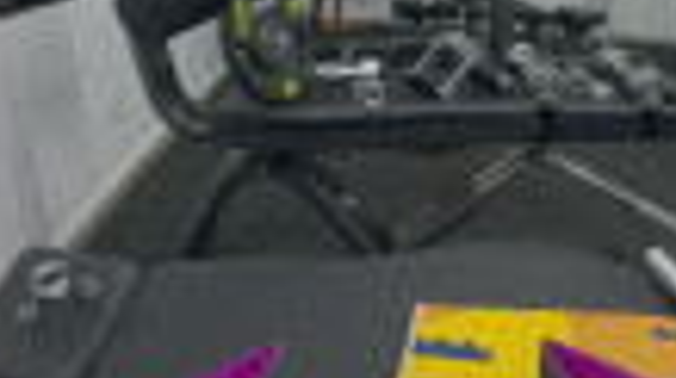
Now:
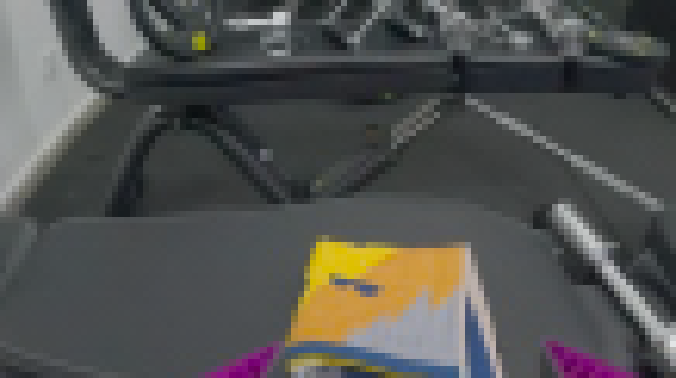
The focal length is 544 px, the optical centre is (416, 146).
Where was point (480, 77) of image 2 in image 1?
[564, 127]
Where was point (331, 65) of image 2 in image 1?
[423, 114]
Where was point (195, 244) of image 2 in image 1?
[313, 290]
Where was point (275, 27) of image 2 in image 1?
[365, 76]
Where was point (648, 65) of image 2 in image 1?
out of view
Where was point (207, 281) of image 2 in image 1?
[332, 327]
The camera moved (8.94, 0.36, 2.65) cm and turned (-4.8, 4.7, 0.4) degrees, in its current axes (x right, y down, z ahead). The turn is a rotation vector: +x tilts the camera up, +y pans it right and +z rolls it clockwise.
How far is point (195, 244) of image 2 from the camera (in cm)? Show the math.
In image 1: (313, 290)
Lens distortion: too large to triangulate
Estimated depth ~ 60.3 cm
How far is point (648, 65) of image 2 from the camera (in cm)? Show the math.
In image 1: out of view, so can't triangulate
Estimated depth ~ 110.9 cm
